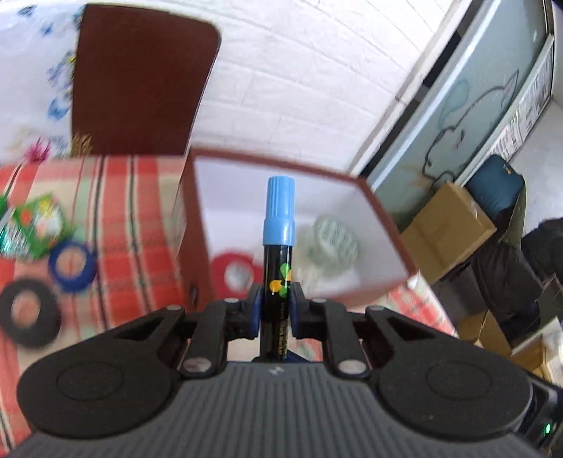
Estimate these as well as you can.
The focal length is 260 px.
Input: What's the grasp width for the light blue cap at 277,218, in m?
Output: 0.014 m.
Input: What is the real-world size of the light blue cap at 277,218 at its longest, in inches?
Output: 1.4 in.
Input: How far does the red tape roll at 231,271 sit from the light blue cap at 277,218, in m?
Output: 0.191 m.
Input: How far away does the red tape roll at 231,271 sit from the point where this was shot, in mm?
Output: 302 mm.
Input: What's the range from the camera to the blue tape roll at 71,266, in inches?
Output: 8.5 in.
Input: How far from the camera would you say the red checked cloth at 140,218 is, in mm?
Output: 309 mm.
